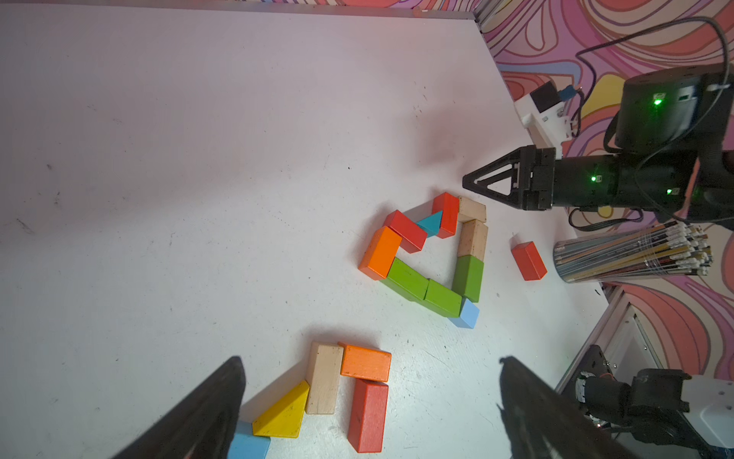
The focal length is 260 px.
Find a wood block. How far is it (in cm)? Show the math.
Pixel: (325, 359)
Endpoints: (305, 376), (338, 381)
Apparent size = √((338 − 305)² + (381 − 376)²) = 33 px
Real size ≈ 3.5 cm
Distance = focal length × real size / apparent size = 260 × 3.5 / 33 = 27.6 cm
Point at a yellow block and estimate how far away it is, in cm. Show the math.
Pixel: (279, 423)
Endpoints: (276, 403), (299, 431)
Apparent size = √((299 − 276)² + (431 − 403)²) = 36 px
Real size ≈ 3.3 cm
Distance = focal length × real size / apparent size = 260 × 3.3 / 36 = 23.8 cm
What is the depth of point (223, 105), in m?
0.316
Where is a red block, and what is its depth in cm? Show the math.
Pixel: (365, 434)
Endpoints: (351, 415), (384, 418)
Apparent size = √((384 − 351)² + (418 − 415)²) = 33 px
Real size ≈ 3.7 cm
Distance = focal length × real size / apparent size = 260 × 3.7 / 33 = 29.2 cm
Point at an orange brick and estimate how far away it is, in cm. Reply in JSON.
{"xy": [365, 364], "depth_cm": 28.8}
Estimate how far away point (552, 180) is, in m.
0.299
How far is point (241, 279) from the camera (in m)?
0.280
